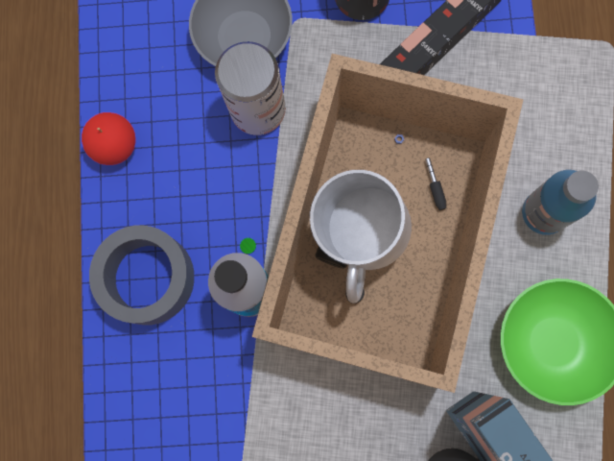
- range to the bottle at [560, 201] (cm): 74.4
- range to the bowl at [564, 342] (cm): 82.0
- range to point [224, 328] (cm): 84.3
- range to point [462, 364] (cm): 82.4
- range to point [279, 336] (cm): 71.8
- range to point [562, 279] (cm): 79.8
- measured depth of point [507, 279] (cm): 83.9
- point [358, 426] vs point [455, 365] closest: point [455, 365]
